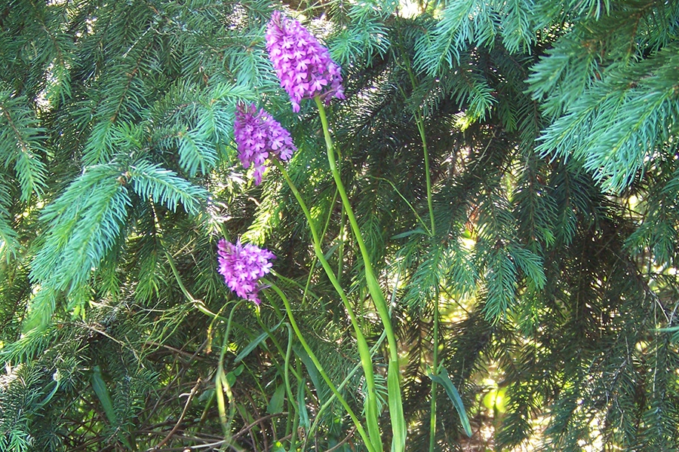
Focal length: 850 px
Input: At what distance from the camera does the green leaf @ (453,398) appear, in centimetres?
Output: 56.4 cm
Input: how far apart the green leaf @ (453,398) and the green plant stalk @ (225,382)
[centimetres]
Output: 16.0 cm
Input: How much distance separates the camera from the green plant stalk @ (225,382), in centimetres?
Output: 59.8 cm
